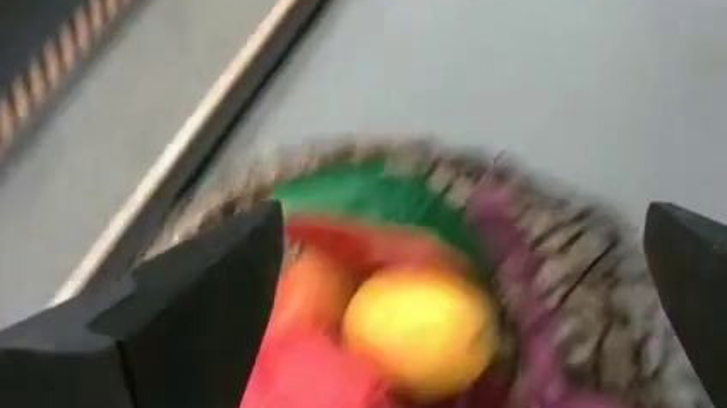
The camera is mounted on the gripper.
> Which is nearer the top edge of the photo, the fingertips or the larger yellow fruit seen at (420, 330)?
the fingertips
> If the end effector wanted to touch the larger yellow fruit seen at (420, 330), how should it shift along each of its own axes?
left: 0.9 centimeters; down: 10.4 centimeters; forward: 9.4 centimeters
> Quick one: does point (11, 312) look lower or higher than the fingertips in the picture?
lower
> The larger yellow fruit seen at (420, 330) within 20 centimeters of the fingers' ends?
yes
